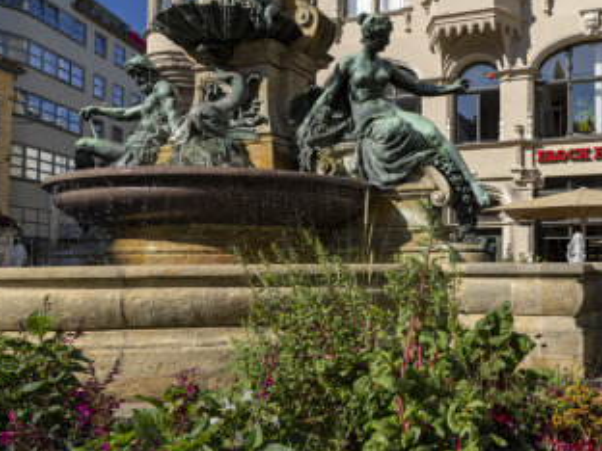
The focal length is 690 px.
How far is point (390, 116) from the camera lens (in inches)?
262

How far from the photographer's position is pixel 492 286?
4.54m

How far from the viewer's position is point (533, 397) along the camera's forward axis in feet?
9.97

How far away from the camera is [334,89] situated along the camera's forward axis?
22.8 feet

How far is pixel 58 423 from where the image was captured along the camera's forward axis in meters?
2.84

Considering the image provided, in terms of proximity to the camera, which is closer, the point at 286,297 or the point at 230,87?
the point at 286,297

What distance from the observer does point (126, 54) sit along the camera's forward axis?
4690 centimetres

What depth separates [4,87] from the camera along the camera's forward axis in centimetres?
3095

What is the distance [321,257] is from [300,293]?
0.29m

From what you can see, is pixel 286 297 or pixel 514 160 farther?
pixel 514 160

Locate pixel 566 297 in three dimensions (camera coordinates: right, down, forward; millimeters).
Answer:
(1743, 473, 4442)

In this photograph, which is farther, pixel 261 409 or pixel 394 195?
pixel 394 195

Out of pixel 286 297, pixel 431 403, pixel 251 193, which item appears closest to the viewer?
pixel 431 403

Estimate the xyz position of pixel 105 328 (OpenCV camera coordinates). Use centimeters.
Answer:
(-110, 58, 397)

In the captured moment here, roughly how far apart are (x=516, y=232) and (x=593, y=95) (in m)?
4.83

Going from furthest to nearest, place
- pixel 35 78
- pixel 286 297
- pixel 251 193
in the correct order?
pixel 35 78 → pixel 251 193 → pixel 286 297

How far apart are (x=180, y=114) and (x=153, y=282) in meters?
3.46

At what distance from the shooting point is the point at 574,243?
16194 mm

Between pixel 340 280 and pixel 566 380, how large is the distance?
138 centimetres

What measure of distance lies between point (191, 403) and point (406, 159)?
181 inches

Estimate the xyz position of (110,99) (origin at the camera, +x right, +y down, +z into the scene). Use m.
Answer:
(-12.08, -8.11, 44.18)

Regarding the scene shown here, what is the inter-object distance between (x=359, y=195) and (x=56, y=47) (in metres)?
35.9

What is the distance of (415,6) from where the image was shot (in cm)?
2194
